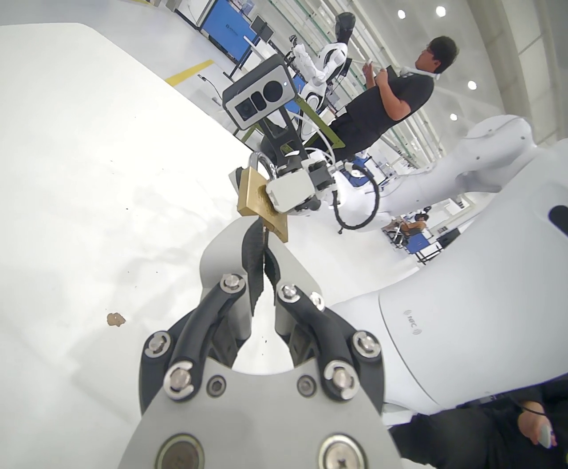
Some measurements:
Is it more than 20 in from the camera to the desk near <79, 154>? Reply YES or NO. NO
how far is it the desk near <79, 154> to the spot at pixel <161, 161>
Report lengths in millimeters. 112 mm
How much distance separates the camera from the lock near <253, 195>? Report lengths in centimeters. 12.7 cm
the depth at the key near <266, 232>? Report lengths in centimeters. 12.8 cm
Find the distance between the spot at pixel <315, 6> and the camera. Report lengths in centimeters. 396.5 cm
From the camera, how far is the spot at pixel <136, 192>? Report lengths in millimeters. 266 mm
